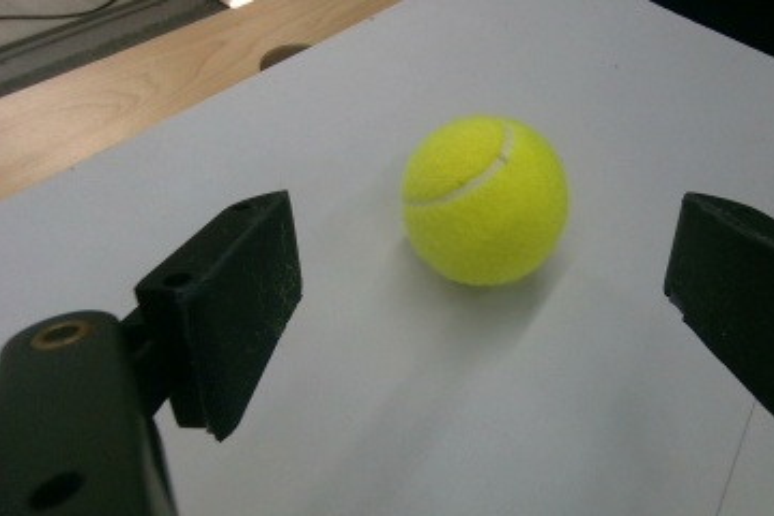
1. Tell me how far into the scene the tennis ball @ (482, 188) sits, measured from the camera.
The depth is 15.7 cm.
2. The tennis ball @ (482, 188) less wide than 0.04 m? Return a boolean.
false
